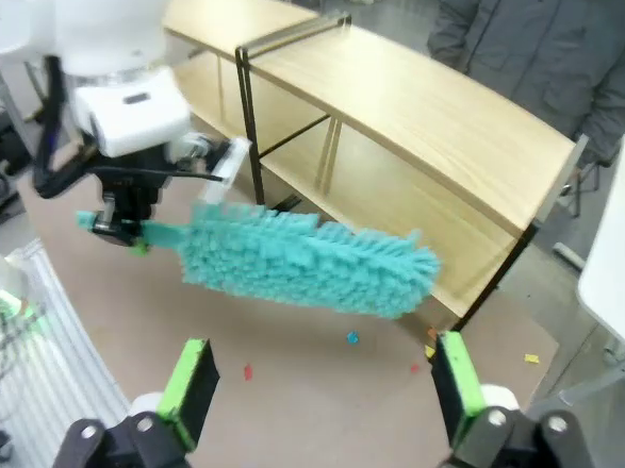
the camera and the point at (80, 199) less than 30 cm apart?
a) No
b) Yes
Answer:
a)
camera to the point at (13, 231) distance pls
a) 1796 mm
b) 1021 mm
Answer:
a)
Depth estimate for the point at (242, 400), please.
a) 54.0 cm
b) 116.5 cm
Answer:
a)
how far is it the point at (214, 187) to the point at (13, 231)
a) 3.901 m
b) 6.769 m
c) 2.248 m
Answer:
c)
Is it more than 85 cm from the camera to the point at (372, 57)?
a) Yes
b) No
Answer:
b)
